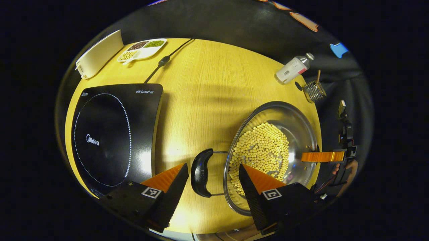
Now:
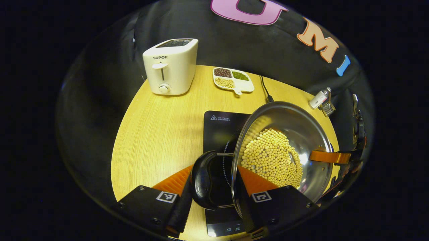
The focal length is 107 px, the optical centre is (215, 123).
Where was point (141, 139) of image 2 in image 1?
hidden
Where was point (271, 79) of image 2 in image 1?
[272, 61]
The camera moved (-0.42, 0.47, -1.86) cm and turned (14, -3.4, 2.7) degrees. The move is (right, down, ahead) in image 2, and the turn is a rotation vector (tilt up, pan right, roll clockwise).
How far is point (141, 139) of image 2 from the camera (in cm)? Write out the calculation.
Same point in image 1: hidden, so can't triangulate
Depth by eye ~ 19.8 cm
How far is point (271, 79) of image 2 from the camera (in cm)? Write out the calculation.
Same point in image 1: (272, 61)
Lens distortion: too large to triangulate
Depth by eye ~ 43.5 cm
